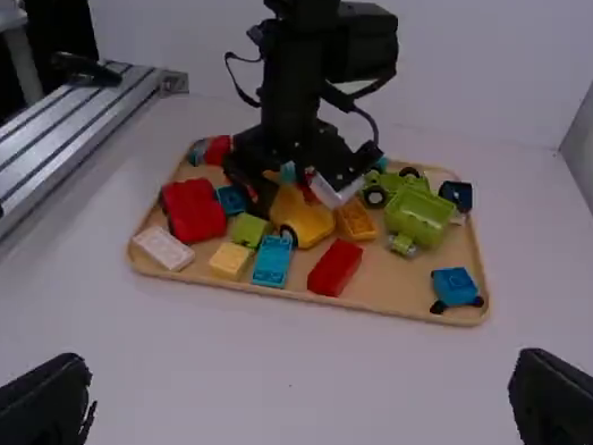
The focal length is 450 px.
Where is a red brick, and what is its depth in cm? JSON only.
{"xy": [335, 267], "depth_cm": 44.6}
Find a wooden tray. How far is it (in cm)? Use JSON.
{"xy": [389, 291], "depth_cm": 45.7}
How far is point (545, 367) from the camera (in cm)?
8.2
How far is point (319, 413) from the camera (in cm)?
35.7
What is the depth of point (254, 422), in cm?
34.8
